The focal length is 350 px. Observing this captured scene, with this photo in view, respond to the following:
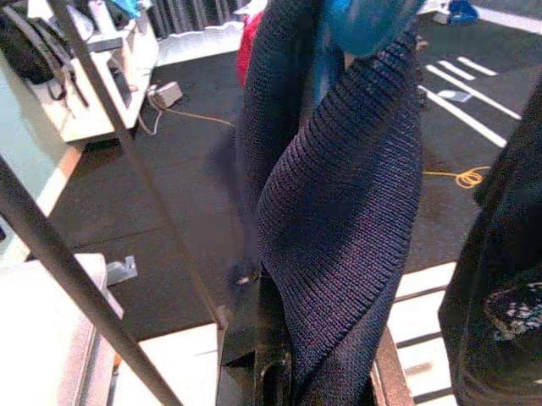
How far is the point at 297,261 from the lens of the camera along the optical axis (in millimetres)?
64

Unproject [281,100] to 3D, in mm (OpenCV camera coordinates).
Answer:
(2, -22, 72)

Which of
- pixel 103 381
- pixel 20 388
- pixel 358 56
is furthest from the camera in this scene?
pixel 103 381

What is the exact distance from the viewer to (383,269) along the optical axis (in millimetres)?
61

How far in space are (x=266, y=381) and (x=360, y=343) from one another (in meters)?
0.018

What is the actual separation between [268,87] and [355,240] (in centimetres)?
3.7

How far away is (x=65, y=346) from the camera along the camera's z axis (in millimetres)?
613

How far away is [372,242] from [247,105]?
1.66 inches

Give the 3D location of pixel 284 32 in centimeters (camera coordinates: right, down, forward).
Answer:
(0.2, -3.3, 6.6)

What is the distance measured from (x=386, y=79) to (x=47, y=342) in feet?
2.447

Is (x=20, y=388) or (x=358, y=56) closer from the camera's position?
(x=358, y=56)

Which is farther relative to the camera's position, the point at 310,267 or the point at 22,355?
the point at 22,355

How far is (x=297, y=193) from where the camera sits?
6.0 cm

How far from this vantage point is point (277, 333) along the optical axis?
65 millimetres

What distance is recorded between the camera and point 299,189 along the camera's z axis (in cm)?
6.0

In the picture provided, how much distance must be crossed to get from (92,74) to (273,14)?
524mm

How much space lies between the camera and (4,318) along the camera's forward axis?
64.9 centimetres

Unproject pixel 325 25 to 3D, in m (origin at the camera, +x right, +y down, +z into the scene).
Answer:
(0.009, -0.032, 0.061)

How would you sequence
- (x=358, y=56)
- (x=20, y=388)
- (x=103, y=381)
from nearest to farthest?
1. (x=358, y=56)
2. (x=20, y=388)
3. (x=103, y=381)

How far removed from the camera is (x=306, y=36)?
0.065 m

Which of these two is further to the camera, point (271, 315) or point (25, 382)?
point (25, 382)

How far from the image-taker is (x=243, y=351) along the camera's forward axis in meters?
0.064

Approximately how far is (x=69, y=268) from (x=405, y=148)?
28.9 cm
